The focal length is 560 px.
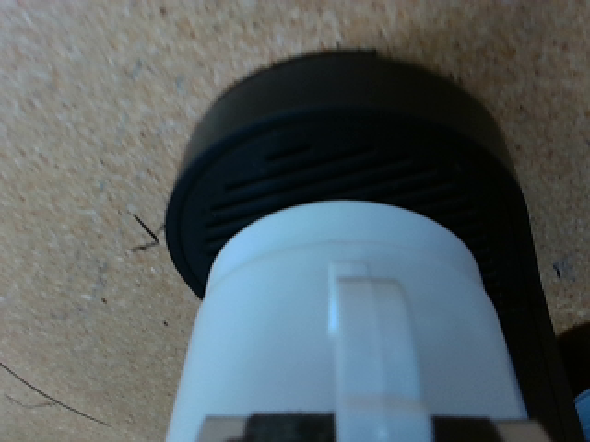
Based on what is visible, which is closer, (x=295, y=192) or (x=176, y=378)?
(x=295, y=192)

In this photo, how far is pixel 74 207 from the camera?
22.4cm

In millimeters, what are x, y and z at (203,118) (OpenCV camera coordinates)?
(-33, -33, 182)

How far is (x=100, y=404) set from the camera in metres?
0.346

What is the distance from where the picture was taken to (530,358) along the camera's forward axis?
0.629 ft

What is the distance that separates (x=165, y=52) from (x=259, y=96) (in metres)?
0.035

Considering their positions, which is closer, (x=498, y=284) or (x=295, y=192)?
(x=295, y=192)

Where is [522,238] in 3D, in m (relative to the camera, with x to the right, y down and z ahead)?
(0.069, 0.006, 0.180)

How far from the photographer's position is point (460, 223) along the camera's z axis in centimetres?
17.7

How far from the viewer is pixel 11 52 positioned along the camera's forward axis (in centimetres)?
17.6

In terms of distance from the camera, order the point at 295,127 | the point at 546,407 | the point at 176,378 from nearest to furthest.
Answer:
the point at 295,127, the point at 546,407, the point at 176,378

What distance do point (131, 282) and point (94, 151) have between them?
0.076 meters

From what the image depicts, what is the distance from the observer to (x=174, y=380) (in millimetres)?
319

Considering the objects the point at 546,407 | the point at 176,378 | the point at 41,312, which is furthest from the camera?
the point at 176,378

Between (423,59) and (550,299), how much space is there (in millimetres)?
136

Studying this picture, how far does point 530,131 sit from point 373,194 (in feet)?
0.197

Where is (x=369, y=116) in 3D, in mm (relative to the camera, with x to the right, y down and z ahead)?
(17, -28, 151)

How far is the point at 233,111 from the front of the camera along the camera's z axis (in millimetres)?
165

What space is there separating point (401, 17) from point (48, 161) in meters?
0.134

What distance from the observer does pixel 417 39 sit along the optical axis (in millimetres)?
166

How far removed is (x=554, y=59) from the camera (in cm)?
16.9

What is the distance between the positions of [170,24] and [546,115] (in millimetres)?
121

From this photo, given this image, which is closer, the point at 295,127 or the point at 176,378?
the point at 295,127
